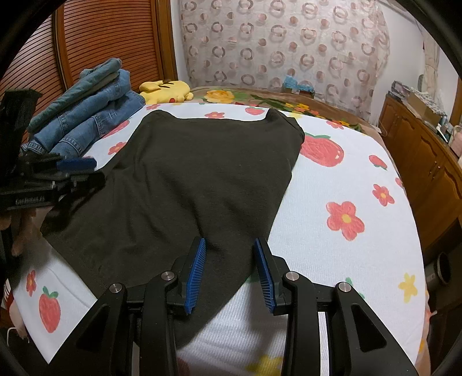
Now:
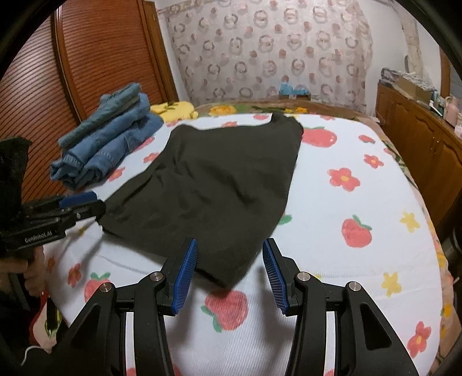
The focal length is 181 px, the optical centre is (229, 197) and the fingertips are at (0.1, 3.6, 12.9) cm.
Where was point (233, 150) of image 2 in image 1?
[211, 151]
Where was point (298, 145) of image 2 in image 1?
[296, 157]
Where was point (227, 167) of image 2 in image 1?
[196, 177]
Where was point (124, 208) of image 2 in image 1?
[72, 219]
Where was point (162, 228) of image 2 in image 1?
[102, 260]
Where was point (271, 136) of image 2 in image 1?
[263, 141]
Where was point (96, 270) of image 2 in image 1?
[47, 285]
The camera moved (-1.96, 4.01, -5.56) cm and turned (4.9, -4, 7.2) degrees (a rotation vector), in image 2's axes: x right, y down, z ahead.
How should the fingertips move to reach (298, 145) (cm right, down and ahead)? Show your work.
Same point in image 1: (296, 157)
Lens distortion: too large to triangulate
Depth by eye ≈ 24.2 cm
Right of the camera ≈ 10.0 cm
Down from the camera ≈ -7.7 cm
From the fingertips = (right, down, depth) - fingertips = (10.0, -7.7, 24.2) - (0.1, 3.6, 12.9) = (9.9, -11.3, 11.3) cm
Between the fingers? no
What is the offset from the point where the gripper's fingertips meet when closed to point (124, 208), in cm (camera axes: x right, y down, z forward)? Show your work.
Same point in image 1: (72, 219)
Lens distortion: too large to triangulate
Depth by eye ≈ 19.7 cm
Right of the camera ≈ -13.0 cm
Down from the camera ≈ 1.4 cm
From the fingertips = (right, down, depth) - fingertips = (-13.0, 1.4, 19.7) - (0.1, 3.6, 12.9) = (-13.1, -2.2, 6.8) cm
Between the fingers? no
